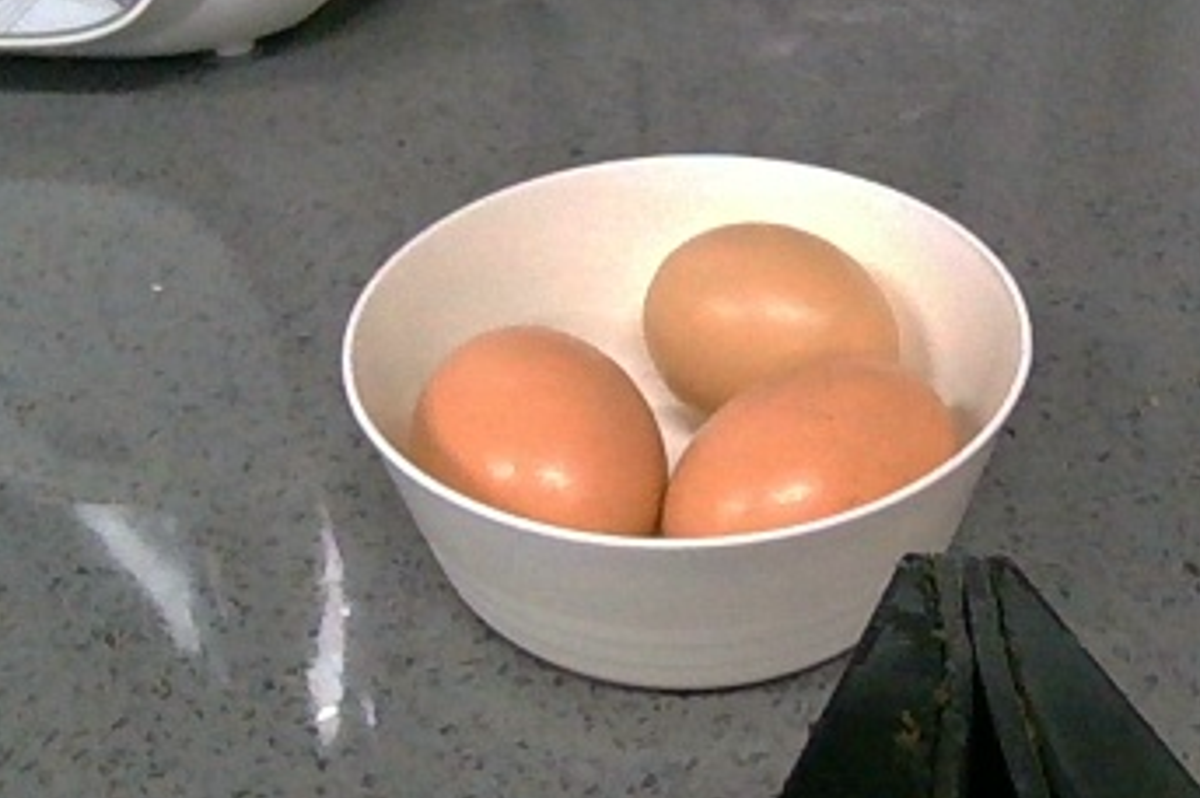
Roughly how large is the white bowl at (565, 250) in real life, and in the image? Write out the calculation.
True size ≈ 10.8 cm
Edges: (358, 421), (1002, 421)
Size in pixels = 1002 − 358 = 644 px
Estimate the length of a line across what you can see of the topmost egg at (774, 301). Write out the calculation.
True size ≈ 4.6 cm
Edges: (644, 338), (870, 275)
Size in pixels = √((870 − 644)² + (338 − 275)²) = 235 px
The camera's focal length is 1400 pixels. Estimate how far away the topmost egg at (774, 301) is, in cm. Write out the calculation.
Depth = focal length × true size / size in pixels = 1400 × 4.6 / 235 = 27.4 cm
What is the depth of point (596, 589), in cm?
20.4
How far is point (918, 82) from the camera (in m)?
0.451
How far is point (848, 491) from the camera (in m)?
0.216
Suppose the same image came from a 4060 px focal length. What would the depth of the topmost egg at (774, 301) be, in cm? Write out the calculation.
Depth = focal length × true size / size in pixels = 4060 × 4.6 / 235 = 79.5 cm
